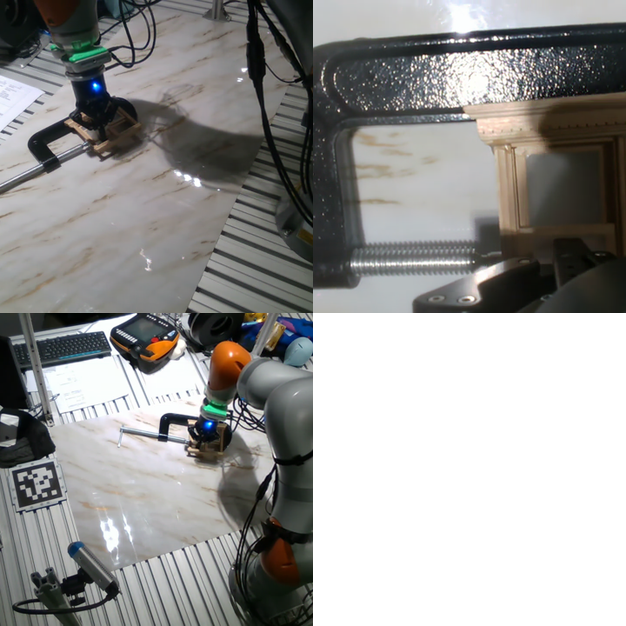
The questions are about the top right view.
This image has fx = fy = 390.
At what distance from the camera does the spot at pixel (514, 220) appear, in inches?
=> 8
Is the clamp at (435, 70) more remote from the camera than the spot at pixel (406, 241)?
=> No.
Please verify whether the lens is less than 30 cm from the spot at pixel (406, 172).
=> Yes.
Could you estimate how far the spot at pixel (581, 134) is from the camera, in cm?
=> 19
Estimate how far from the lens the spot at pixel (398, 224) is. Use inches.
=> 9
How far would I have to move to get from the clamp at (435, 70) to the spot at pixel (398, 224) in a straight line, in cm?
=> 10
